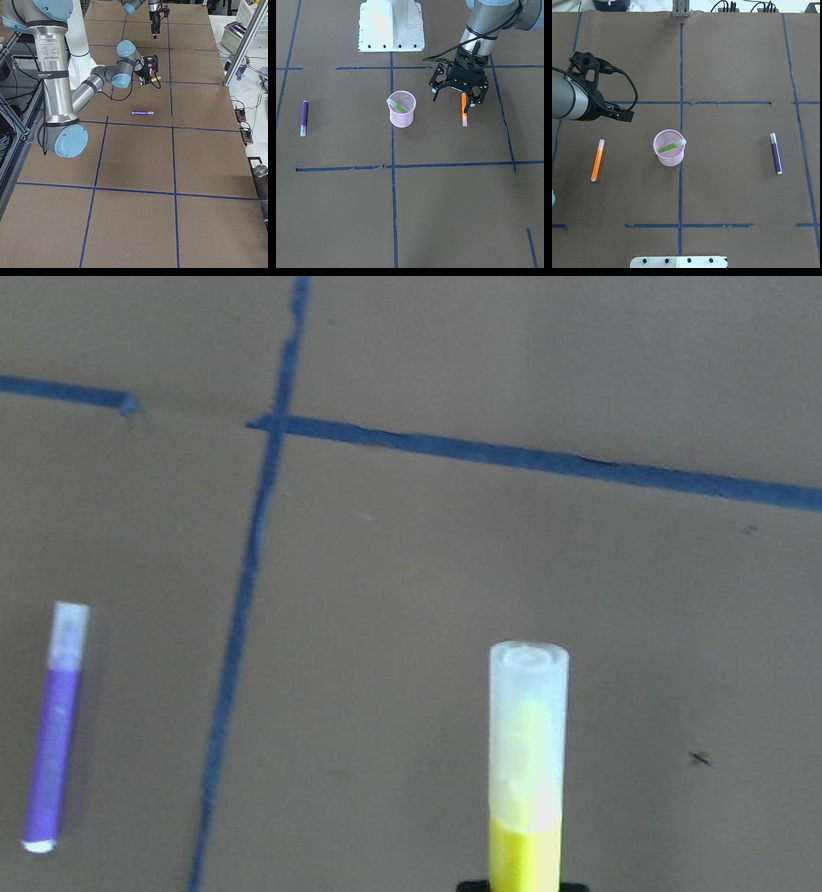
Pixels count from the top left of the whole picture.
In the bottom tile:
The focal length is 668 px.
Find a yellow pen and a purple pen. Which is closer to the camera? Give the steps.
Yellow pen: at (529, 799), depth ≈ 13.1 cm
Purple pen: at (54, 724), depth ≈ 35.8 cm
Compare the depths: 13.1 < 35.8
Closer to the camera: yellow pen
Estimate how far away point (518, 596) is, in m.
0.325
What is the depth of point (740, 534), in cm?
30.7
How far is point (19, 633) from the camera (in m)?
0.382
